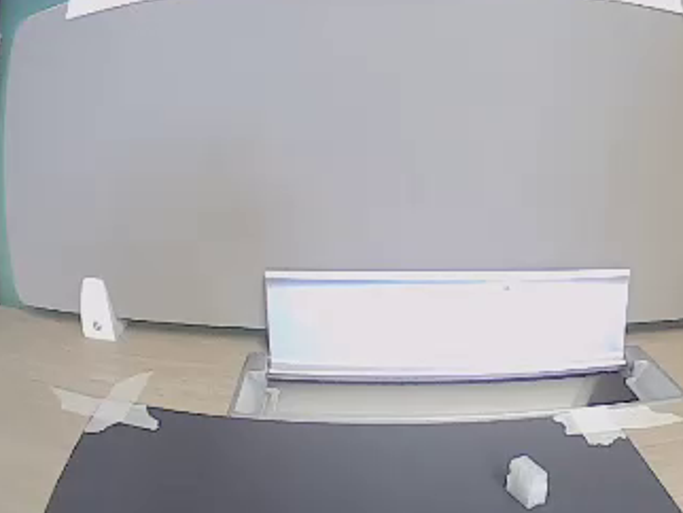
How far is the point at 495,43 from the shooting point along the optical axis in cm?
44.1

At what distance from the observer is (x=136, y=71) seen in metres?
0.459

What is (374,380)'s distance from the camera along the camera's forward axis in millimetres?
494

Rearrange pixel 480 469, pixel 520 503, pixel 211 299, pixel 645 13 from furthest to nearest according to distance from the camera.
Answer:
pixel 211 299
pixel 645 13
pixel 480 469
pixel 520 503

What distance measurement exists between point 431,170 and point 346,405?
0.202 metres

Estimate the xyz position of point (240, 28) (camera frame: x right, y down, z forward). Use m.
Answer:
(-0.092, -0.181, 0.447)

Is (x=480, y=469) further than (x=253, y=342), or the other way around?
(x=253, y=342)

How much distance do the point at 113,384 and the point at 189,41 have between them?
0.291m

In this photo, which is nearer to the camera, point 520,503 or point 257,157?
point 520,503

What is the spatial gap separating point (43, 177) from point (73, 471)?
0.311 meters

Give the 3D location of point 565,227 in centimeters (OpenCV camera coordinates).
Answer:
(18.6, -2.4, 48.3)

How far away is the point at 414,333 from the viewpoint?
49.4cm

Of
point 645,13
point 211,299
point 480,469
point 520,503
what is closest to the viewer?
point 520,503

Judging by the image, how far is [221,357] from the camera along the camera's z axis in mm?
502

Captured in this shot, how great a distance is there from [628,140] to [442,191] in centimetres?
16.5

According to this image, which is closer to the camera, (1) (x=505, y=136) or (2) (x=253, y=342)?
(1) (x=505, y=136)

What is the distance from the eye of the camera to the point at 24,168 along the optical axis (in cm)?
49.0

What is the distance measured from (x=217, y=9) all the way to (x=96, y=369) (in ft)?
1.059

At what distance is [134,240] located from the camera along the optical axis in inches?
19.89

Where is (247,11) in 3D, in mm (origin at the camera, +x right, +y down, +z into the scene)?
(-88, -195, 443)

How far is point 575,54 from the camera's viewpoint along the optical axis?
43.9 cm

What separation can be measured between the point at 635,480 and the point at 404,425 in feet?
0.532

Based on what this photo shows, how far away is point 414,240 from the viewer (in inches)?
19.36
